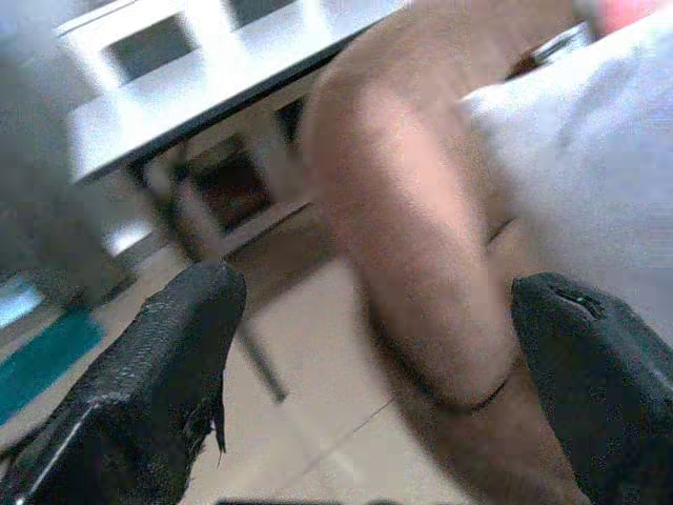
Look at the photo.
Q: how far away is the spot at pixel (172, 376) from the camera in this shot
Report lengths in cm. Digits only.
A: 6.7
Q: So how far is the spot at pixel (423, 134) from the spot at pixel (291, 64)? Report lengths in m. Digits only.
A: 0.275
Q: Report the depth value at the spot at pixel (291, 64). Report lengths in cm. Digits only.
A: 73.2
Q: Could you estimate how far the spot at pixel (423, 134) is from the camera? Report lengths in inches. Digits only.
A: 24.7
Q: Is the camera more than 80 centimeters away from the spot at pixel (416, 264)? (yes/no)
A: no
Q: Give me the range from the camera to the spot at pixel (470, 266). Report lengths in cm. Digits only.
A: 48.9
